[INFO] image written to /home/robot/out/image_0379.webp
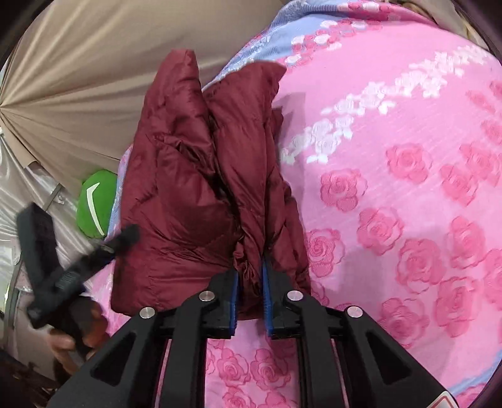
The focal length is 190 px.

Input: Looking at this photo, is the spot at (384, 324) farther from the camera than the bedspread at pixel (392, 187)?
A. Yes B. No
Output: B. No
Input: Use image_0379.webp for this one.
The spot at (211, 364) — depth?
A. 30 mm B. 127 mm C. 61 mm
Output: B. 127 mm
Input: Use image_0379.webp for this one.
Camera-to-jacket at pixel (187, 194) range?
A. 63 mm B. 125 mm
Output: B. 125 mm
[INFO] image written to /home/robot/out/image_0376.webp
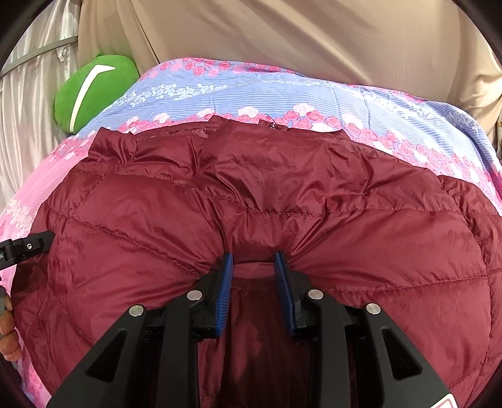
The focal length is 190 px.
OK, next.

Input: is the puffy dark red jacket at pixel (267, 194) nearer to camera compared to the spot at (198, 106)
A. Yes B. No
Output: A. Yes
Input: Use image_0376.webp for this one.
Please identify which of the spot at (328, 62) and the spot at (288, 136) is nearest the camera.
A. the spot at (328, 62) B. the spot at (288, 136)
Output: B. the spot at (288, 136)
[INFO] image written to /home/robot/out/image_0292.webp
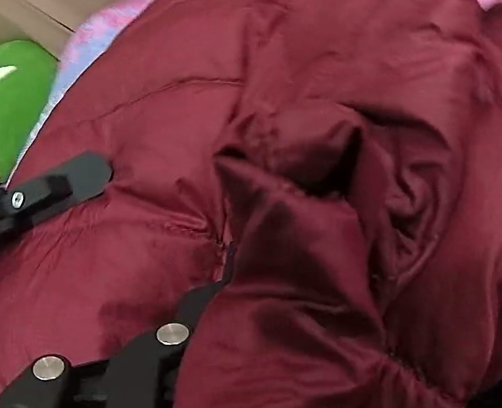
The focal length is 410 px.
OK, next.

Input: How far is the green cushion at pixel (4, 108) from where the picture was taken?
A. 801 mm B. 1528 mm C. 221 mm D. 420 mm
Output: A. 801 mm
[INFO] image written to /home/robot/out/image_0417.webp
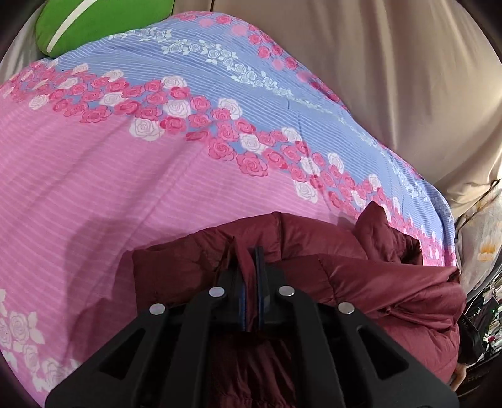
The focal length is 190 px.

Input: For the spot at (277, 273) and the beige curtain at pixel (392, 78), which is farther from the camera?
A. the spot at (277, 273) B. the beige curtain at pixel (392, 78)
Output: B. the beige curtain at pixel (392, 78)
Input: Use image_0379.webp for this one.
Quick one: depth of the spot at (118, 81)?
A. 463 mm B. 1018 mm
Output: A. 463 mm
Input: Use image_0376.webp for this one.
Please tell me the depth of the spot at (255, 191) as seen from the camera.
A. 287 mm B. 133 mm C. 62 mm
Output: B. 133 mm
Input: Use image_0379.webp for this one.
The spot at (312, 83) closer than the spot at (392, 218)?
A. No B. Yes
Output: A. No
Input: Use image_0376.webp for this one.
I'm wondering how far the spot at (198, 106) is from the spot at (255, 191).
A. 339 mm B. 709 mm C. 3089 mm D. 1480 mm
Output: A. 339 mm
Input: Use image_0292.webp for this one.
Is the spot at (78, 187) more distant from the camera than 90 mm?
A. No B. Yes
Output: B. Yes
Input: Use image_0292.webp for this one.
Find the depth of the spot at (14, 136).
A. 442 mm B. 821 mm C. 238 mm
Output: B. 821 mm
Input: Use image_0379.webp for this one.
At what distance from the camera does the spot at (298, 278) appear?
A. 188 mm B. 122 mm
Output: B. 122 mm
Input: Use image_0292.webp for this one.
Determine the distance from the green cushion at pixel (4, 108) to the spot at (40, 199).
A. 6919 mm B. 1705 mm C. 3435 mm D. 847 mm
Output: D. 847 mm
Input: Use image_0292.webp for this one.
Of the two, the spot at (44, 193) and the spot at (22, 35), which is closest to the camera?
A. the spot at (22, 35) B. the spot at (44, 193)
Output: B. the spot at (44, 193)
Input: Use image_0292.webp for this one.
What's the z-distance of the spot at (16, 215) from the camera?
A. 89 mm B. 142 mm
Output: B. 142 mm
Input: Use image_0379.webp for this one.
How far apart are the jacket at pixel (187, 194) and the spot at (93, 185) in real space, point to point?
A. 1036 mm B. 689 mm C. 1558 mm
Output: A. 1036 mm
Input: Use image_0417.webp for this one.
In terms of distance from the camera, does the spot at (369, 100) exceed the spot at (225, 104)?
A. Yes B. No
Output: A. Yes
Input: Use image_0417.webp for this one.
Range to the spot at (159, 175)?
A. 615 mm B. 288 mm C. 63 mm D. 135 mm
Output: D. 135 mm
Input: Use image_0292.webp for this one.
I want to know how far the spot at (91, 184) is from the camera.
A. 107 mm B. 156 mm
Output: B. 156 mm
